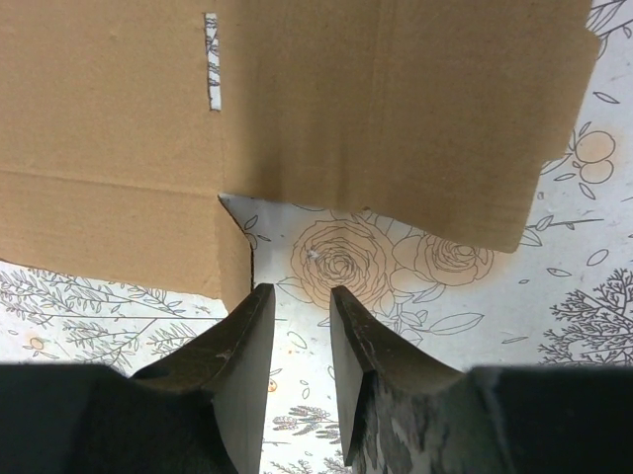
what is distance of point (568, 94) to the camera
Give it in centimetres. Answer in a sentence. Relative to the camera, point (568, 94) sits at a depth of 12.3 centimetres.
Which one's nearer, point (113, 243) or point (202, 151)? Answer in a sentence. Of the two, point (113, 243) and point (202, 151), the one nearest the camera is point (202, 151).
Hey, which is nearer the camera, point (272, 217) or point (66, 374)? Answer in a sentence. Between point (66, 374) and point (272, 217), the nearer to the camera turns out to be point (66, 374).
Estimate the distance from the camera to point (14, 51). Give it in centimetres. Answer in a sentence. The distance between the lens and point (14, 51) is 15.3 centimetres.
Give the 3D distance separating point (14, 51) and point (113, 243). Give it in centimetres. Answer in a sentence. distance from point (14, 51) to point (113, 243) is roughly 8.0 centimetres
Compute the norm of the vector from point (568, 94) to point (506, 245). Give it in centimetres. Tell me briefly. Straight-line distance, point (568, 94) to point (506, 245): 5.0 centimetres.
